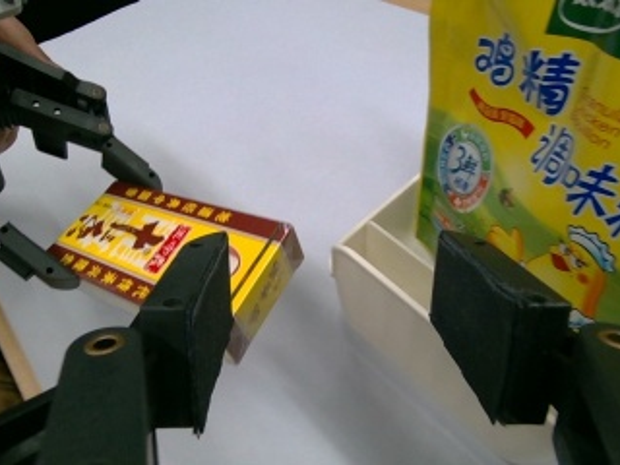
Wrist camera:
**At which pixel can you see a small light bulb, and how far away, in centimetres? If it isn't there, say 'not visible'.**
not visible

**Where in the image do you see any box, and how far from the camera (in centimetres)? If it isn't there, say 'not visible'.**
(167, 241), 19.4 cm

